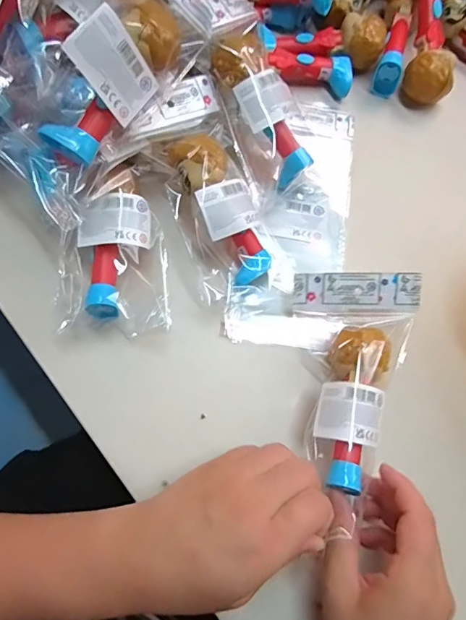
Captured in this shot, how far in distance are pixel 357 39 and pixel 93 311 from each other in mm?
349

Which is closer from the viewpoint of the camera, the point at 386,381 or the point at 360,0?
the point at 386,381

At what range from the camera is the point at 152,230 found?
33.5 cm

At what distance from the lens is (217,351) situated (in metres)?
0.350

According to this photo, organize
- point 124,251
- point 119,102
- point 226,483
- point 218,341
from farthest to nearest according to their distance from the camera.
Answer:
point 218,341 → point 124,251 → point 119,102 → point 226,483

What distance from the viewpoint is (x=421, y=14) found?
407 millimetres

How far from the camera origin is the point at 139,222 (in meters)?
0.329

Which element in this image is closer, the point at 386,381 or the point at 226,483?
the point at 226,483

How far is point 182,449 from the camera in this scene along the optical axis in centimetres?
32.2

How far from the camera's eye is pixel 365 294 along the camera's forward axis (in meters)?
0.339

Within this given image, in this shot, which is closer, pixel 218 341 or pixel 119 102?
pixel 119 102

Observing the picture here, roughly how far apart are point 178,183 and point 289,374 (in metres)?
0.177

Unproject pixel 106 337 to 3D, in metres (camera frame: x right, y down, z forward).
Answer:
(-0.101, 0.022, 0.342)

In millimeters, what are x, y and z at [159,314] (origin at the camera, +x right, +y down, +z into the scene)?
(-56, 4, 325)

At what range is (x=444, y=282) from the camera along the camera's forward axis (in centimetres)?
41.3

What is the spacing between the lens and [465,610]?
319 mm

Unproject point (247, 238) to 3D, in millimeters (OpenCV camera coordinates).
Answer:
(12, -58, 346)

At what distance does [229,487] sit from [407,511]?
11.6 centimetres

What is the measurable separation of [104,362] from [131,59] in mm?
218

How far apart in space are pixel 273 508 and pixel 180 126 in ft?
0.946

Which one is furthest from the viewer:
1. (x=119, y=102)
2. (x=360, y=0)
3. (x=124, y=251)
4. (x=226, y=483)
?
(x=360, y=0)

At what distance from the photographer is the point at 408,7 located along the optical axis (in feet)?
1.374

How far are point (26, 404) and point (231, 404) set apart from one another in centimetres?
101.3
